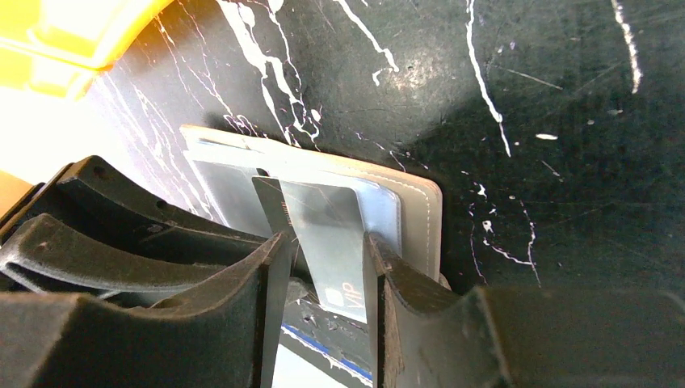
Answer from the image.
Prompt: Depth reading at point (x=499, y=37)? No need to be exact.
Response: Approx. 8 centimeters

Prompt: What's the depth of point (x=493, y=141) in this frame? No need to be exact.
Response: Approx. 9 centimeters

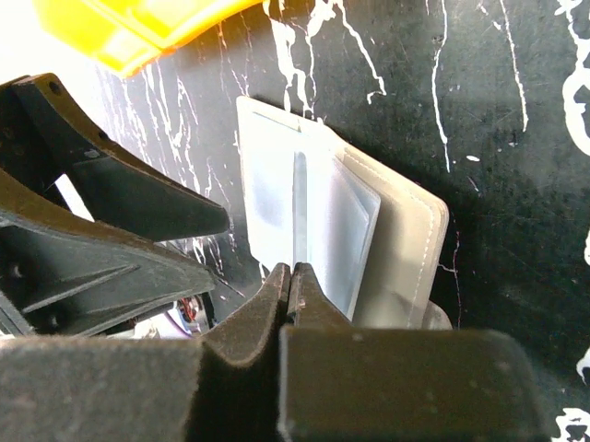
Prompt: Depth reading at point (x=379, y=75)? No need to be exact.
Response: Approx. 15 centimeters

Prompt: What's the depth of point (x=26, y=130) in this frame? No need to be exact.
Response: Approx. 20 centimeters

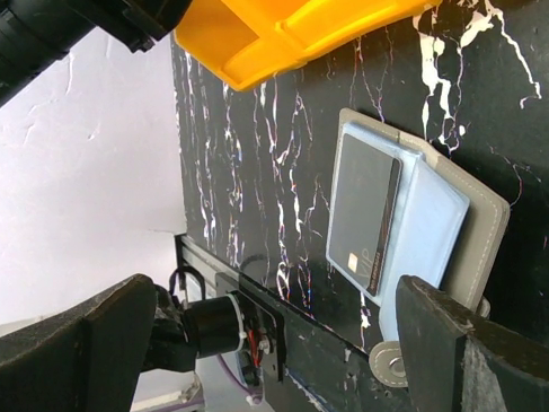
Prompt: Depth reading at point (x=122, y=290)? No need to be exact.
Response: Approx. 13 centimeters

Prompt: What's the depth of point (x=197, y=104) in this frame? No need to be exact.
Response: Approx. 64 centimeters

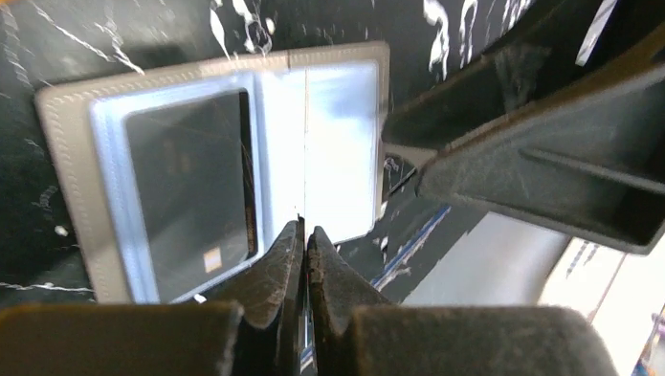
Prompt: Depth reading at point (x=463, y=69)? No need to be exact.
Response: Approx. 18 centimeters

Prompt: What's the depth of point (x=171, y=259) in this frame? No need to be exact.
Response: Approx. 17 centimeters

